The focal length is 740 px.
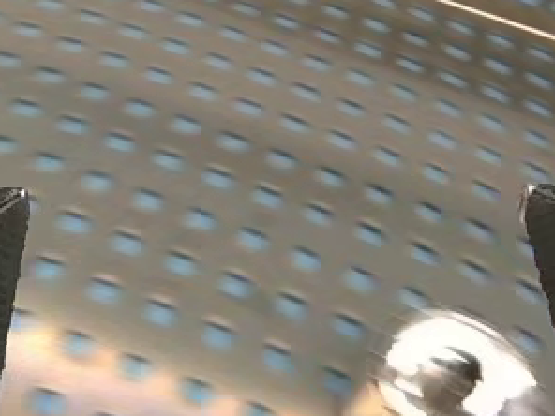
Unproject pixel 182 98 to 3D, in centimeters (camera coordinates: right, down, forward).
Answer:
(-3.3, -3.8, 25.0)

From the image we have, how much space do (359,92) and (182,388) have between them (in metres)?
0.130

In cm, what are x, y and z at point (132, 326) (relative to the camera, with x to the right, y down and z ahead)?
(-3.9, 3.1, 19.8)

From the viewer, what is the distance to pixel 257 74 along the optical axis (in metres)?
0.265

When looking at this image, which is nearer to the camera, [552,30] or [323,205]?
[323,205]

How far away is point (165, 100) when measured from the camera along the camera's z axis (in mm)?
247

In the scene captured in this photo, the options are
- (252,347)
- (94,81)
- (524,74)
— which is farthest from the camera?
(524,74)

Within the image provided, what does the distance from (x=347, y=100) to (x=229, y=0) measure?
63mm

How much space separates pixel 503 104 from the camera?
286 millimetres

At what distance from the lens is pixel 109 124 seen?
0.236 meters

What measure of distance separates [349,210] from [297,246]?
0.077 ft

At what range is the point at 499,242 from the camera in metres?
0.247

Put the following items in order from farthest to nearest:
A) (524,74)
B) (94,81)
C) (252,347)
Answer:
(524,74), (94,81), (252,347)

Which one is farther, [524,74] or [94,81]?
[524,74]

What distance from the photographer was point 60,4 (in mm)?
263

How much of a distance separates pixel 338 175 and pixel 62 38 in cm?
10.8

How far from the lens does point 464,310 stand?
0.227 metres

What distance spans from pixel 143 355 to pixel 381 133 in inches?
4.60

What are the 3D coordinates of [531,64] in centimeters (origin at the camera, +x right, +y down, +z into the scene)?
(10.0, -5.8, 30.3)

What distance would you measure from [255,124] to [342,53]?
53mm

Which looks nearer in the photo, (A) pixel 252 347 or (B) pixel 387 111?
(A) pixel 252 347

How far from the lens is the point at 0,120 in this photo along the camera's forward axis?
0.225 metres

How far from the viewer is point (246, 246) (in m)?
0.221
